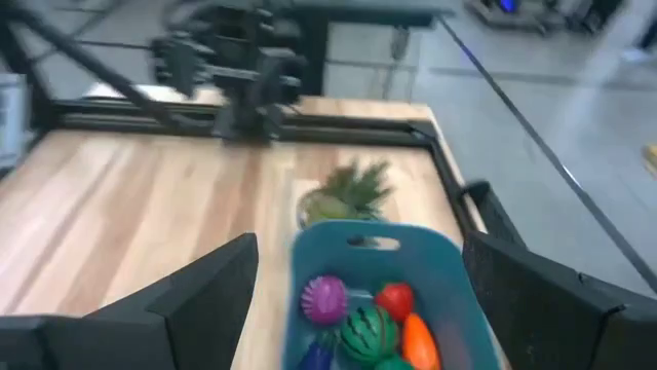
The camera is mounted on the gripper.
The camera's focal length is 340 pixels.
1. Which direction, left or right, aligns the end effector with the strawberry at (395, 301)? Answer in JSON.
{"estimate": "right"}
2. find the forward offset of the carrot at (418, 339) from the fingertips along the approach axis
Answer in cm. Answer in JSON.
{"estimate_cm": 18.4}
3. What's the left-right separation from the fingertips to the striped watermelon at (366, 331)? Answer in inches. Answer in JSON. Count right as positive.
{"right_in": 1.1}
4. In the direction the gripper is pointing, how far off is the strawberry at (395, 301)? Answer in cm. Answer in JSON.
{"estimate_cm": 22.0}
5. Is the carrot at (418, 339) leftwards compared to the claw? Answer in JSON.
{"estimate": false}
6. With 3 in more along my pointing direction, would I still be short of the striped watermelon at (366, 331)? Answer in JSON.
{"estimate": true}
